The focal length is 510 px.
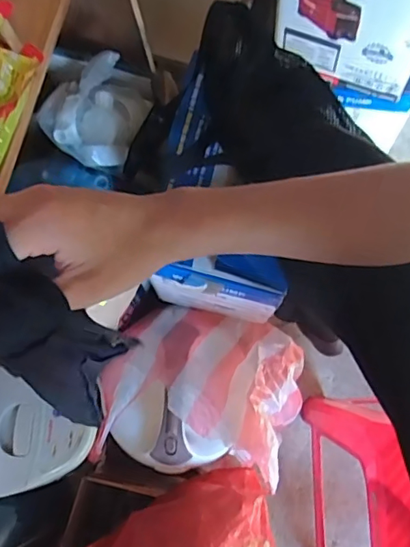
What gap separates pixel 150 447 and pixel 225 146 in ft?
1.599

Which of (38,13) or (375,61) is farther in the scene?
(375,61)

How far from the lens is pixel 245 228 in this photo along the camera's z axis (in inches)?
13.89

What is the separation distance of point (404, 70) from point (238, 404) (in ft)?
1.913

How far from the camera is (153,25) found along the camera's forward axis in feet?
3.188

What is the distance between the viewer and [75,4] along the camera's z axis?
2.421ft

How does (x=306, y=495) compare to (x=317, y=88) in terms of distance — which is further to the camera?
(x=306, y=495)

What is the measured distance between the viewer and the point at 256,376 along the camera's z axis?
810mm

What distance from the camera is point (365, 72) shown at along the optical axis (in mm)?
821

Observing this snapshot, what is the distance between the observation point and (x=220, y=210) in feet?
1.145

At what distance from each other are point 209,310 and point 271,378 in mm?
157

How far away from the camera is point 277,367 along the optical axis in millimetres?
859

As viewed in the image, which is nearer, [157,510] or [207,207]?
[207,207]

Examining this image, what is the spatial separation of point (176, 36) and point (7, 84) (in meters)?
0.608

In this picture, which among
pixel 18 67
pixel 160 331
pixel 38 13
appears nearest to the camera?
pixel 18 67

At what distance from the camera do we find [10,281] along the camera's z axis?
28.9 cm

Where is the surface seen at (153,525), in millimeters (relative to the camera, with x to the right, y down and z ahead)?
(-77, 384, 758)

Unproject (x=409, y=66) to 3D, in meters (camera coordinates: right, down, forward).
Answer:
(0.313, -0.316, 0.776)

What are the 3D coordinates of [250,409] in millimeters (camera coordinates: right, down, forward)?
(70, 211, 772)

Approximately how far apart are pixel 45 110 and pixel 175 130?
0.228 metres

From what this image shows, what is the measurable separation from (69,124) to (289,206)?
1.604ft

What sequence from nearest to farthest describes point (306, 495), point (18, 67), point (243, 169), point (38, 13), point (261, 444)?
point (18, 67) → point (38, 13) → point (243, 169) → point (261, 444) → point (306, 495)

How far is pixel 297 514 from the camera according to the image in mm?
988
